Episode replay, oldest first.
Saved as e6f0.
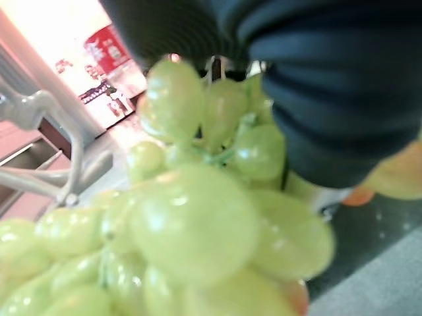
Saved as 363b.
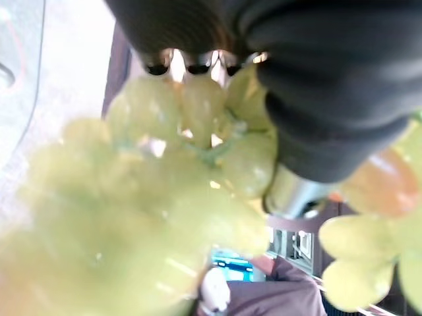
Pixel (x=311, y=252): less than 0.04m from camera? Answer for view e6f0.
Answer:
no
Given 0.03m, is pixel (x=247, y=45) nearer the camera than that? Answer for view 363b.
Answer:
no
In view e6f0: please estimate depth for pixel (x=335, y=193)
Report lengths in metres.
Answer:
It's roughly 0.076m from the lens.
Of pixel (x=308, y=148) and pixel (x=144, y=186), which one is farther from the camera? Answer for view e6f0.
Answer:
Probably pixel (x=144, y=186).
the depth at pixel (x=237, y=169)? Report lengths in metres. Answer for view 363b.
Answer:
Close to 0.072m.
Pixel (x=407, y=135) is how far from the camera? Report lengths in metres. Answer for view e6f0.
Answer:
0.057m, roughly.
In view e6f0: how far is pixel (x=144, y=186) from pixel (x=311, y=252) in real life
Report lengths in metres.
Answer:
I get 0.074m.
